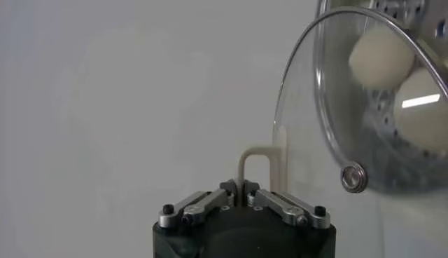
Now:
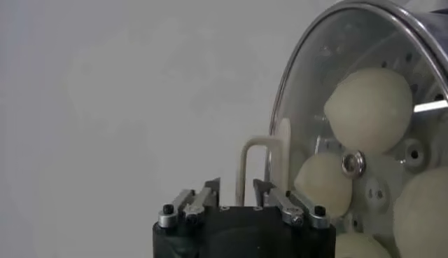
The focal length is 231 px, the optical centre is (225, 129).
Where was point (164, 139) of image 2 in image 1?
[199, 84]
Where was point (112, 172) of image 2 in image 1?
[153, 120]
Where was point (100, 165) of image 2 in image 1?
[142, 114]
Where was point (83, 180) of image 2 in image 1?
[128, 130]
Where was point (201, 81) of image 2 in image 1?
[229, 25]
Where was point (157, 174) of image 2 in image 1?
[196, 118]
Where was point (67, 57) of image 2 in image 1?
[101, 17]
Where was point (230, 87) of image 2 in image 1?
[258, 28]
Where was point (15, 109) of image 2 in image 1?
[60, 71]
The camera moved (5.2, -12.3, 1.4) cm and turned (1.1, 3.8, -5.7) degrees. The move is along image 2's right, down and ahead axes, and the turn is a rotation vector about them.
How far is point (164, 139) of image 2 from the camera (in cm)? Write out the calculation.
Match in image 1: (199, 84)
Lens distortion: small
Corrected for the turn = (199, 84) rotated by (-1.1, -3.8, 5.7) degrees = (188, 85)
Disparity in y = 85 - 139 = -54 px
Pixels from centre = 85 - 129 = -44 px
Depth = (focal length * move down - pixels from centre * move ahead) / disparity = (231 * (-12.3) - (-44) * 1.4) / (-54) = (-2841.3 - (-61.6)) / (-54) = -2779.7 / (-54) = 51.5 cm
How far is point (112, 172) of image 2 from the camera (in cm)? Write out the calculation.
Match in image 1: (153, 120)
Lens distortion: small
Corrected for the turn = (153, 120) rotated by (-1.1, -3.8, 5.7) degrees = (137, 116)
Disparity in y = 116 - 172 = -56 px
Pixels from centre = 116 - 129 = -13 px
Depth = (focal length * move down - pixels from centre * move ahead) / disparity = (231 * (-12.3) - (-13) * 1.4) / (-56) = (-2841.3 - (-18.2)) / (-56) = -2823.1 / (-56) = 50.4 cm
